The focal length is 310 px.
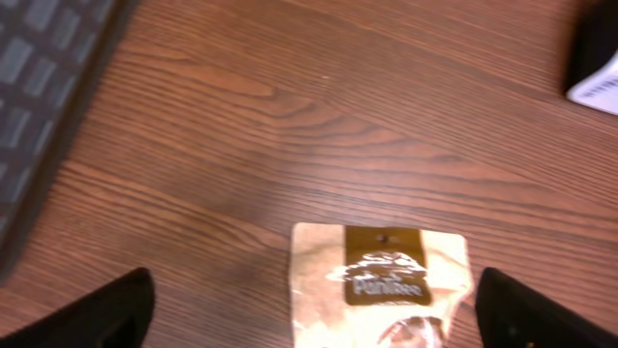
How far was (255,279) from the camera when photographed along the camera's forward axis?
26.5cm

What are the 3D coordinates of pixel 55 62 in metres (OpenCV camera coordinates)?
(-0.170, -0.075, 0.208)

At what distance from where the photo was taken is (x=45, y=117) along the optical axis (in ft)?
0.712

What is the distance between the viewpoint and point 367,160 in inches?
11.28

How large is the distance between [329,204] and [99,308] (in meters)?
0.221

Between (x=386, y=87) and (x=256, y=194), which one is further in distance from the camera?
(x=386, y=87)

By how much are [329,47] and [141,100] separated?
0.588ft

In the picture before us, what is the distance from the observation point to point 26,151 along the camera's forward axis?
21.1 centimetres

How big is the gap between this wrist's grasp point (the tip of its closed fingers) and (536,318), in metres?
0.057

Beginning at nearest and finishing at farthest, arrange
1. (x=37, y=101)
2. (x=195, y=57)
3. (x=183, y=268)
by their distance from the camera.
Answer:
1. (x=37, y=101)
2. (x=183, y=268)
3. (x=195, y=57)

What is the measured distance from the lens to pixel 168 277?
0.260 meters

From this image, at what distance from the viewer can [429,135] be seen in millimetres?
294

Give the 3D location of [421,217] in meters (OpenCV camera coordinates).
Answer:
(0.101, 0.038, 0.283)

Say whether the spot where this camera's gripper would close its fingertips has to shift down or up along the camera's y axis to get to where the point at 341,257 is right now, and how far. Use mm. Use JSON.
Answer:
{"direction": "down", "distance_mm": 34}

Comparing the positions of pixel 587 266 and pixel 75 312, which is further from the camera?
pixel 587 266

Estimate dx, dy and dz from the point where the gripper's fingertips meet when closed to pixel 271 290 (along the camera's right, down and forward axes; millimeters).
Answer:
(-31, 64, 170)

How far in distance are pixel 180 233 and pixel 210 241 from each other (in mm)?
26

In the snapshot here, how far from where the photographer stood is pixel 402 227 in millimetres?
280

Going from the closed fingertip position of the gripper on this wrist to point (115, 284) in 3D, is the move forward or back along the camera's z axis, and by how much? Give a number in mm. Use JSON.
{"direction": "back", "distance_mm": 17}

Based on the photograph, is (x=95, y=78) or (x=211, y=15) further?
(x=211, y=15)

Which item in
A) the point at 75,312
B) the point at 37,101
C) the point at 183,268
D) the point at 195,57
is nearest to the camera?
the point at 75,312

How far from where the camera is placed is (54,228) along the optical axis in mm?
259

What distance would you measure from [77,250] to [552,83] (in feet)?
1.531

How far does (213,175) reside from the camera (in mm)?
275

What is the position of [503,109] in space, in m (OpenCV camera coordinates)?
(0.189, -0.063, 0.303)

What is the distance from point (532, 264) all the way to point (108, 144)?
0.395 metres

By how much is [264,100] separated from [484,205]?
0.225 m
